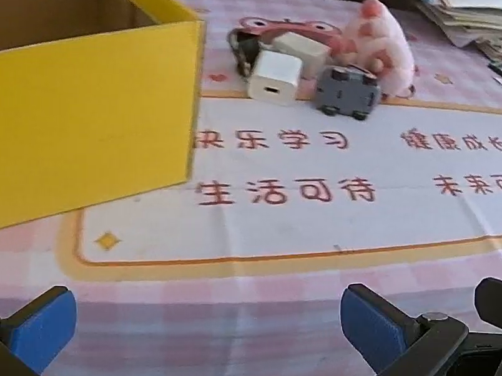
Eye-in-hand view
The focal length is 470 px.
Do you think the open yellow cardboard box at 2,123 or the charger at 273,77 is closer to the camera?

the open yellow cardboard box

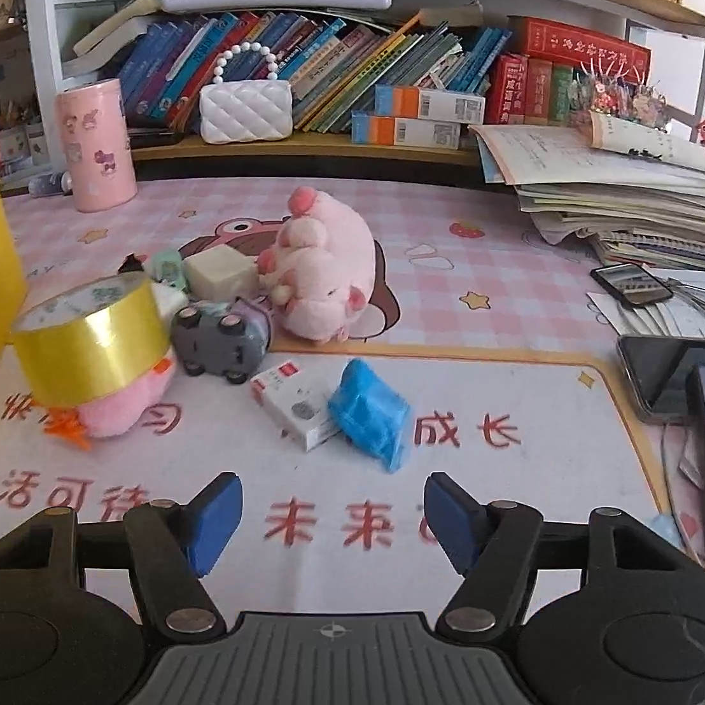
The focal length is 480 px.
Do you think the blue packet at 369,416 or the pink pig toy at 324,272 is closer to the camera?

the blue packet

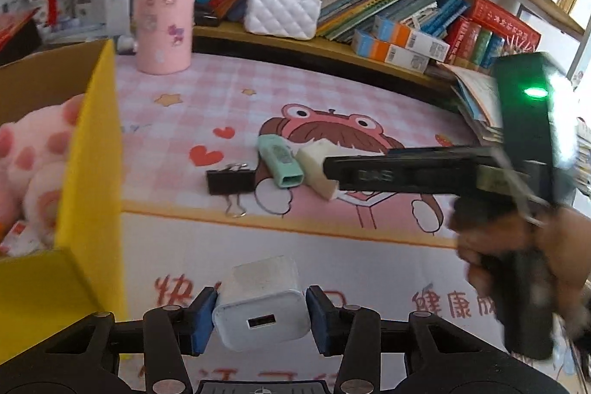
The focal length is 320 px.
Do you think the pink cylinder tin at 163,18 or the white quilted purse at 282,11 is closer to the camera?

the pink cylinder tin

